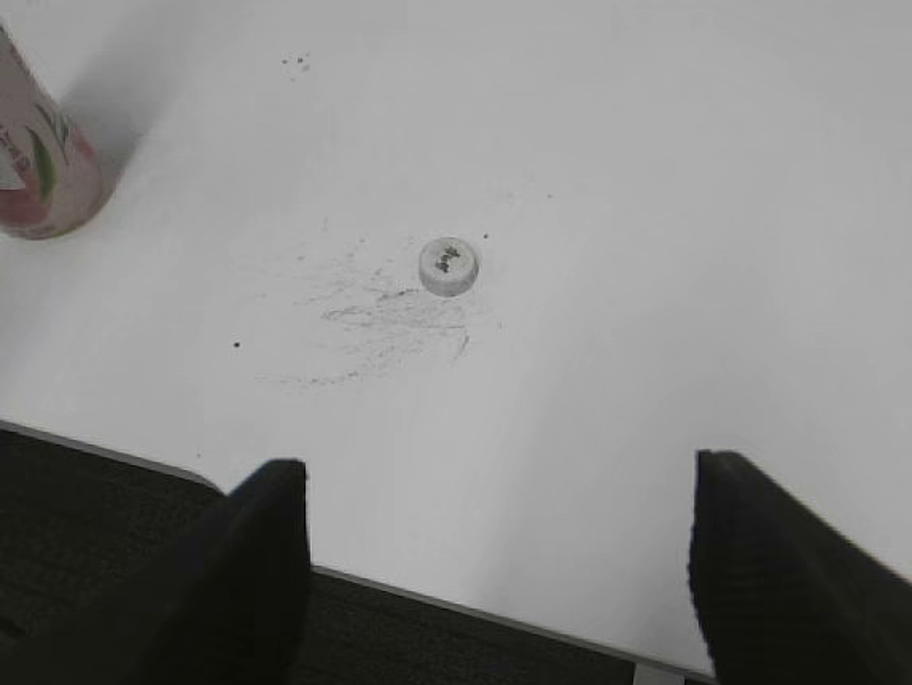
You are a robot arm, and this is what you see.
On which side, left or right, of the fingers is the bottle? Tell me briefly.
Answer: I'd say left.
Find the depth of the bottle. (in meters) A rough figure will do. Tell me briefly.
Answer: The bottle sits about 0.39 m away.
